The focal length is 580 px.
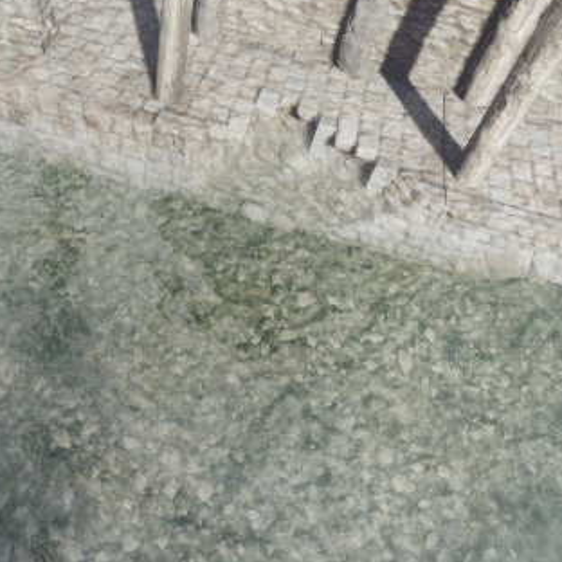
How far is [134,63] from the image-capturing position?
349 inches

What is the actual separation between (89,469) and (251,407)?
82.8 inches

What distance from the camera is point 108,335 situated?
26.0 feet

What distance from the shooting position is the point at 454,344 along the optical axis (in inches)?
347

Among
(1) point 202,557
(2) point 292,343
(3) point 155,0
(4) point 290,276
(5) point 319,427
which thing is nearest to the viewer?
(1) point 202,557

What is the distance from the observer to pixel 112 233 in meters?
8.79

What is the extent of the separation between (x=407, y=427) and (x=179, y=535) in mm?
3087

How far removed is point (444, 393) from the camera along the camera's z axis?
27.6 feet

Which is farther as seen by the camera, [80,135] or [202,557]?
[80,135]

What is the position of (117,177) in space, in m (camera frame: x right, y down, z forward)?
(-2.77, -1.75, 9.31)

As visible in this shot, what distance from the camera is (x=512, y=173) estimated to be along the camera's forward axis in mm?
9268

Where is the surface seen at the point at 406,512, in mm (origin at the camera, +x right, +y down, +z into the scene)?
(1327, 2533, 7511)

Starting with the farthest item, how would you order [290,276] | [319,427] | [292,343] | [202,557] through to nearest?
[290,276] → [292,343] → [319,427] → [202,557]

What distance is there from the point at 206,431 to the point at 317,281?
2.75m

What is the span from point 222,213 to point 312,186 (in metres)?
1.55

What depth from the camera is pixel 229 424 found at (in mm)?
7623

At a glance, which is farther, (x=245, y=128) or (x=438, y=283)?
(x=438, y=283)

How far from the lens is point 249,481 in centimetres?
732

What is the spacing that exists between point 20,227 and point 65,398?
290cm

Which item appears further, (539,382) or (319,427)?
(539,382)

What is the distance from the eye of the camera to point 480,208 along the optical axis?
856 cm

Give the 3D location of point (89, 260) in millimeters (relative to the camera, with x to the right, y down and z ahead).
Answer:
(-2923, -323, 8466)

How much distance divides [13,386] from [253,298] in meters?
3.47
